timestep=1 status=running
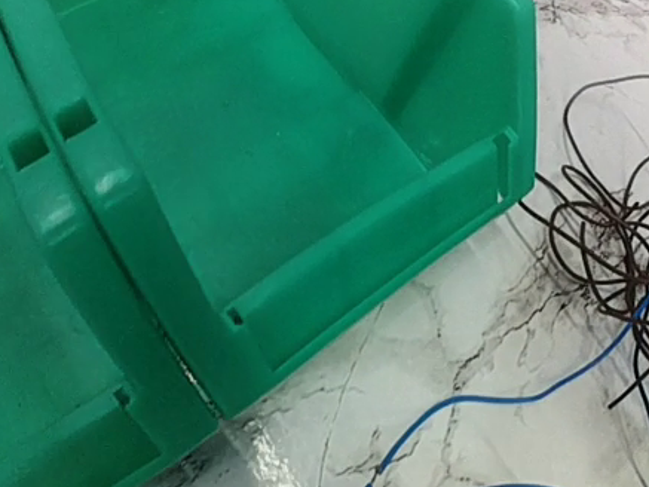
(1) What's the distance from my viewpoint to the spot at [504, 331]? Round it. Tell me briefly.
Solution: Close to 17 centimeters.
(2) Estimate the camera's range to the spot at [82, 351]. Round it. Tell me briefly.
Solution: 14 centimeters or so.
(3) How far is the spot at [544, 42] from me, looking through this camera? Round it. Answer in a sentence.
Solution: The camera is 23 centimeters from the spot at [544, 42].
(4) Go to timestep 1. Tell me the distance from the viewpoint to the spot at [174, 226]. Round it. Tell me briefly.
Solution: Roughly 16 centimeters.
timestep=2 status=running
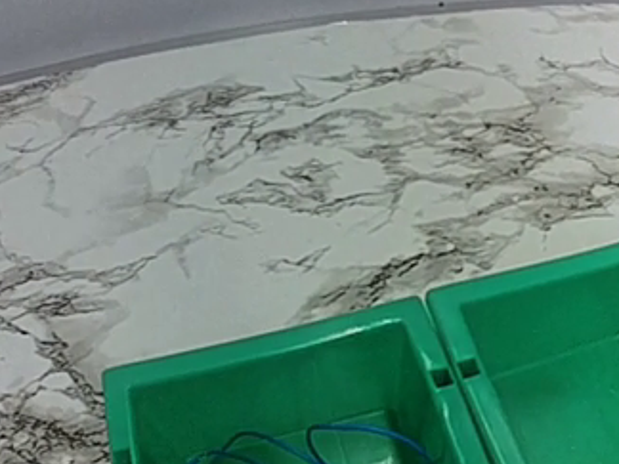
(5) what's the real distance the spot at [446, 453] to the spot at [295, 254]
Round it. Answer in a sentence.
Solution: That's roughly 16 centimeters.
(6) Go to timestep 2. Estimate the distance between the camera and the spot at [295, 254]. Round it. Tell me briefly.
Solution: Estimated at 35 centimeters.
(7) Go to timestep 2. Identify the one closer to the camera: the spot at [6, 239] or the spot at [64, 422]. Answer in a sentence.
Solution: The spot at [64, 422] is closer.
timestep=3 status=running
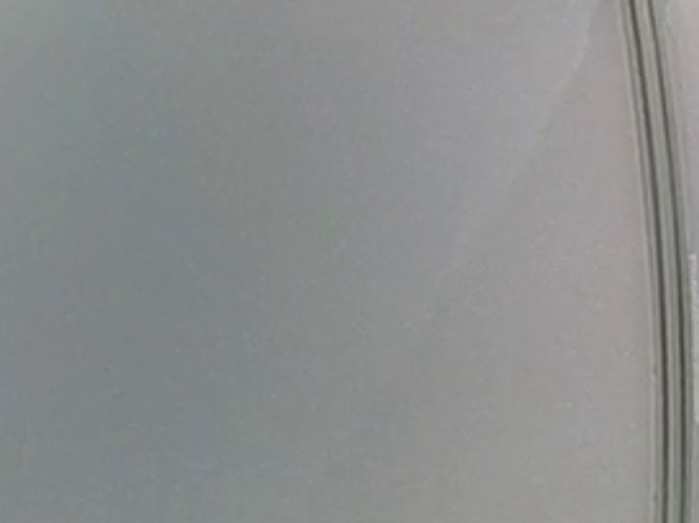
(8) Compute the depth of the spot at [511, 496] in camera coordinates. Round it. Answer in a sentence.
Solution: It's 82 centimeters away.
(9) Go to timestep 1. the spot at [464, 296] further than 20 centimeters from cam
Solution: No.
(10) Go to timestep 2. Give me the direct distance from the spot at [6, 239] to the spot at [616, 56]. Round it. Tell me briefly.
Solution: Just about 45 centimeters.
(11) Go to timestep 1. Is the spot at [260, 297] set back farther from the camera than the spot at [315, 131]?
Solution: No.
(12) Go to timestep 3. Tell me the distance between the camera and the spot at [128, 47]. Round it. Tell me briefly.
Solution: Around 64 centimeters.
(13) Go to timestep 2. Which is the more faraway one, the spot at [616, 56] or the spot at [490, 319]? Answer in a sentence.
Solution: I think the spot at [616, 56].
